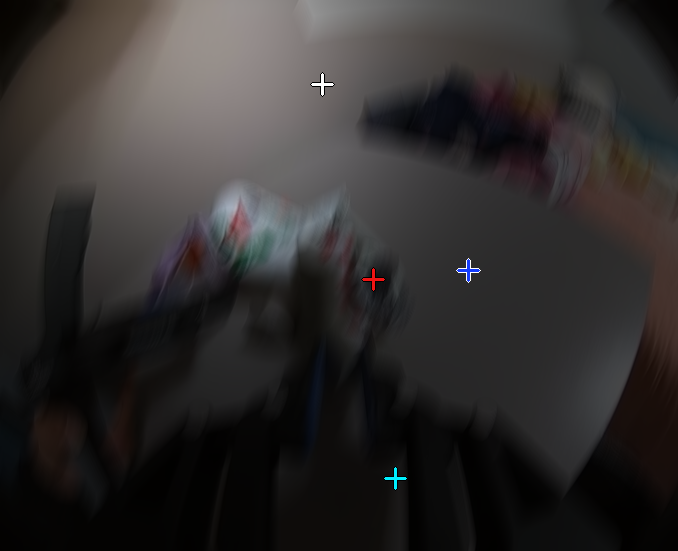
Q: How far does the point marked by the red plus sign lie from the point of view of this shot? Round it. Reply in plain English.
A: The camera is 14 cm from the point marked by the red plus sign.
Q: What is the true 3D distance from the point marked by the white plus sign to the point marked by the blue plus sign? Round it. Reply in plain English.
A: Somewhere around 40 cm.
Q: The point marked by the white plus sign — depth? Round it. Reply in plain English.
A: About 35 cm.
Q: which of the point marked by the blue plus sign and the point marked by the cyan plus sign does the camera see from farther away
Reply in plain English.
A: The point marked by the blue plus sign is the more distant one.
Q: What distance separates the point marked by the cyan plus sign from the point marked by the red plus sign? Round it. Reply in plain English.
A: Just about 10 cm.
